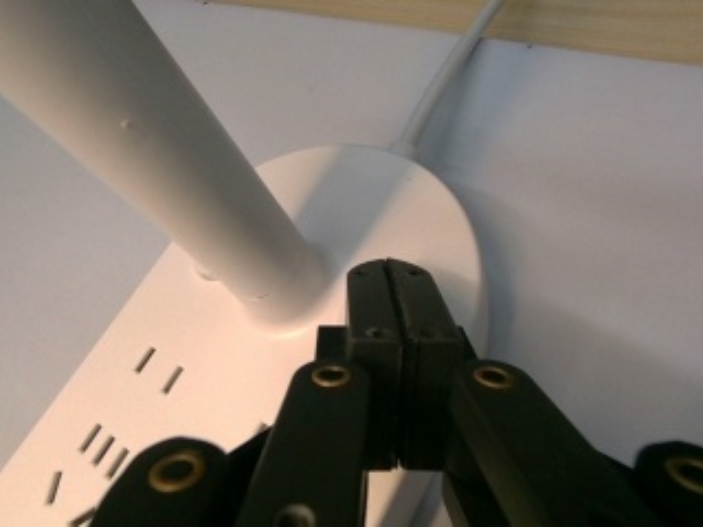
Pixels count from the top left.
> Depth of the pole at [124, 143] from the viewer? No need to be exact.
Approximately 7 cm.
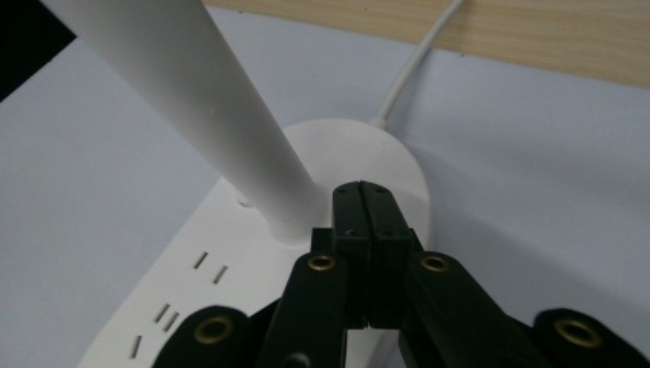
> Depth of point [175, 322] from the viewer? No need to be exact.
Approximately 13 cm.
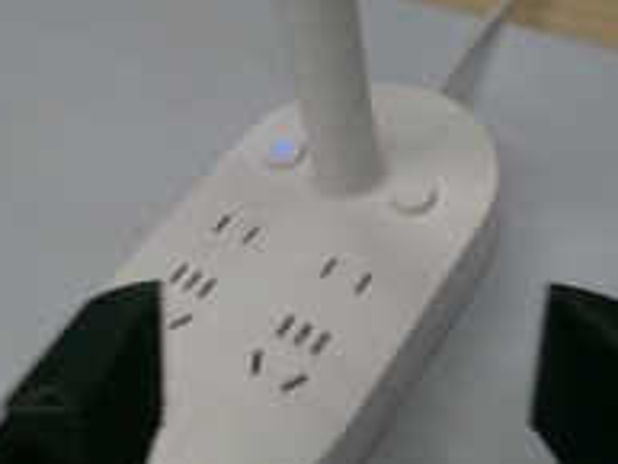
> Depth of the plain button at [414, 193] from the viewer? No need to be exact.
Approximately 23 cm.
